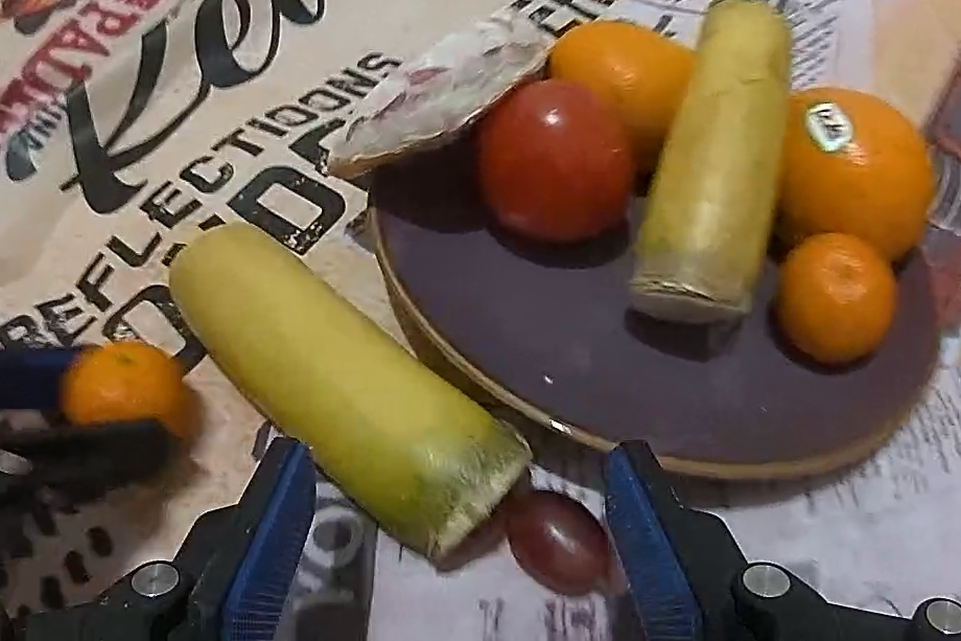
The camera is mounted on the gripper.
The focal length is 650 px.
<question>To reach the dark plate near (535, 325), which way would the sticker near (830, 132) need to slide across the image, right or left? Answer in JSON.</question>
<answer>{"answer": "left"}</answer>
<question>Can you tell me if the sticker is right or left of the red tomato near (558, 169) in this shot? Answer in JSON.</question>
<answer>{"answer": "right"}</answer>
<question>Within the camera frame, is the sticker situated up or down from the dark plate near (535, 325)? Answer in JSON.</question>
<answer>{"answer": "up"}</answer>
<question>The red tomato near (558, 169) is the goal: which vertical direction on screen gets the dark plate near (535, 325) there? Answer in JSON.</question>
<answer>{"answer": "up"}</answer>
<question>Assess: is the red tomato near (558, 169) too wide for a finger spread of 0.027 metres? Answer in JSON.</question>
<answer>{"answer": true}</answer>
